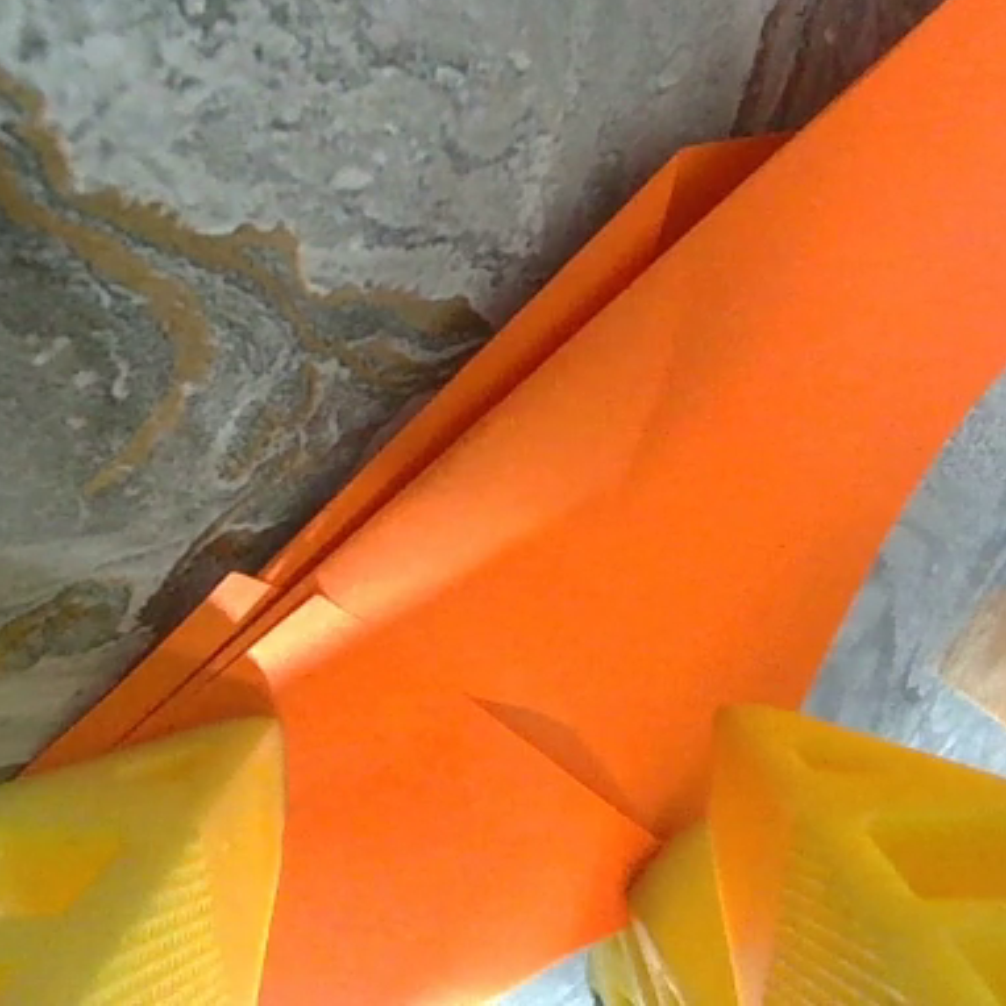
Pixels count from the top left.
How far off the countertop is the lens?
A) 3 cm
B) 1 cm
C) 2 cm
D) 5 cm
D
